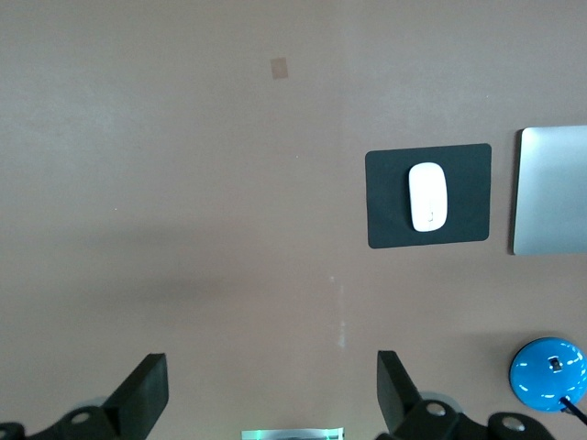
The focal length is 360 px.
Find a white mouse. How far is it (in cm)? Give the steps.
Location: (428, 201)
Edge pixels: (425, 162), (431, 230)
Span in pixels = sqrt((431 - 425)^2 + (230 - 162)^2) = 68 px
True span: about 11.0 cm
Depth = focal length * true span / span in pixels = 360 * 11.0 / 68 = 58.2 cm
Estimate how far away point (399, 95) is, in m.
0.555
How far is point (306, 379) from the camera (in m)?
0.641
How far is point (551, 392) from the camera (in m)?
0.635
